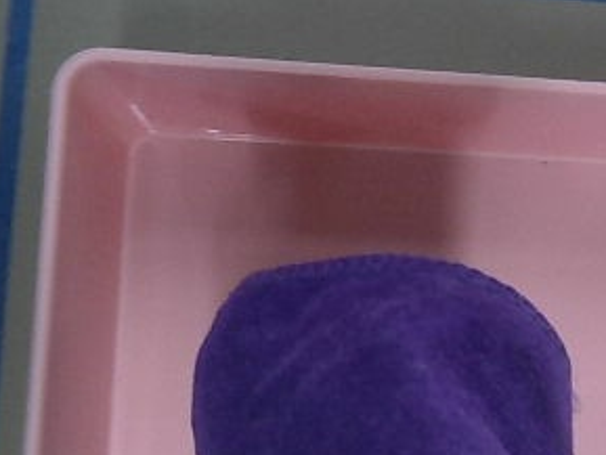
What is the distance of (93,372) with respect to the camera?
1.243 ft

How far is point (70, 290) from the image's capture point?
338 millimetres

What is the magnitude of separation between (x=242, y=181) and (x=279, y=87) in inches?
3.38

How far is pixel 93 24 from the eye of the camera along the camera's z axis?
429mm

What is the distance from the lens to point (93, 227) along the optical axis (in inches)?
14.40

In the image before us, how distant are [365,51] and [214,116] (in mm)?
81

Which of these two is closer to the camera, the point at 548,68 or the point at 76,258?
the point at 76,258

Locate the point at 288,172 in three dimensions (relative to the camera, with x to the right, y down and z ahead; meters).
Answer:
(-0.006, -0.024, 0.423)

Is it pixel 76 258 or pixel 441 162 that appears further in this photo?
pixel 441 162

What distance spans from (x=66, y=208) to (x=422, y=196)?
164mm

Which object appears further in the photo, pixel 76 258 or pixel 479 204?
pixel 479 204

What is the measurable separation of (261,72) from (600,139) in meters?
0.155

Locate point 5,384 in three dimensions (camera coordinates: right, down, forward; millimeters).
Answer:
(-124, 66, 417)

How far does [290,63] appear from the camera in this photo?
323mm

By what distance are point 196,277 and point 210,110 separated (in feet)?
0.247

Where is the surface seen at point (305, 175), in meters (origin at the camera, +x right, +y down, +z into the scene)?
(0.001, -0.023, 0.423)

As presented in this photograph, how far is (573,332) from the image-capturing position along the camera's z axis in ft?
1.390

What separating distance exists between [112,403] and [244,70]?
0.166 metres

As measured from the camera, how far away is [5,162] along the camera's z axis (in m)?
0.423

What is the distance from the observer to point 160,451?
413mm

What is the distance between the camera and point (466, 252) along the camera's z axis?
1.393 feet
